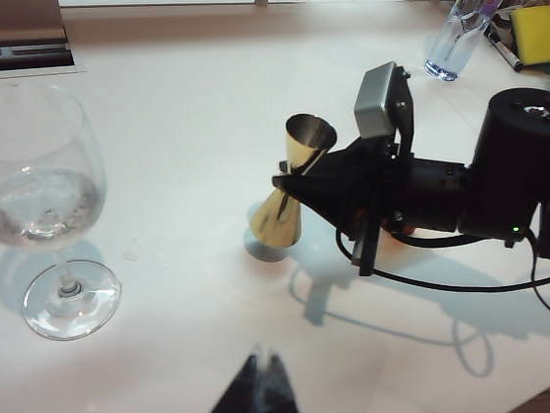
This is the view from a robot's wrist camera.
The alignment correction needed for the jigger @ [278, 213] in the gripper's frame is 2 cm to the left and 14 cm down.
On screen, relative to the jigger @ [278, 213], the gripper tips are lower.
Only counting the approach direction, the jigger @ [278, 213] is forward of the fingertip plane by 29 cm.
